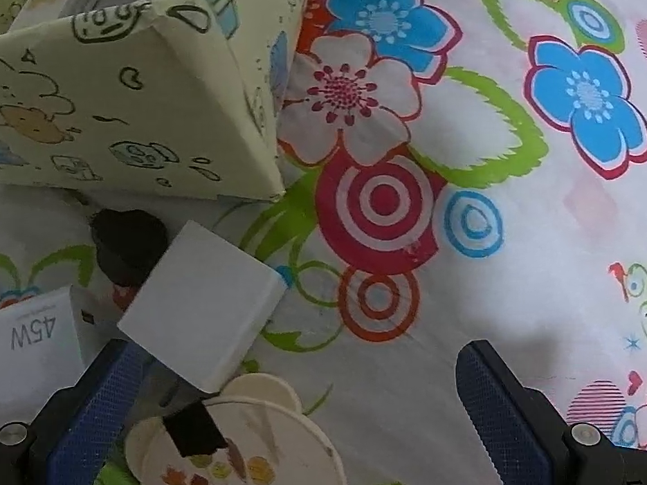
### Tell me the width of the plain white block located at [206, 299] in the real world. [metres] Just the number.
0.04

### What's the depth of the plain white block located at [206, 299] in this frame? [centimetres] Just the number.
13

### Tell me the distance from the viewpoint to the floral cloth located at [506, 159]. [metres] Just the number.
0.16

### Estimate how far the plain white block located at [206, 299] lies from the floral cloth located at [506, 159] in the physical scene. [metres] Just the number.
0.13

